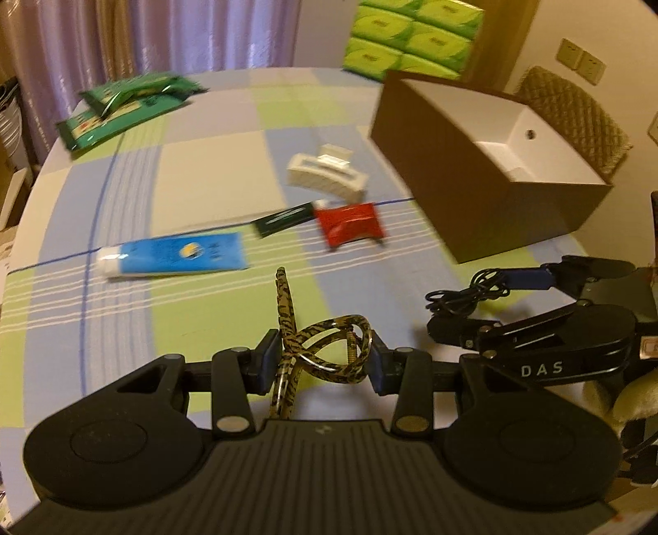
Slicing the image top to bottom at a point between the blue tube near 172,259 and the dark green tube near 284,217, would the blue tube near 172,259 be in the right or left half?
left
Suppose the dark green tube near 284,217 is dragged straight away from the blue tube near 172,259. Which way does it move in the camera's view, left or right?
right
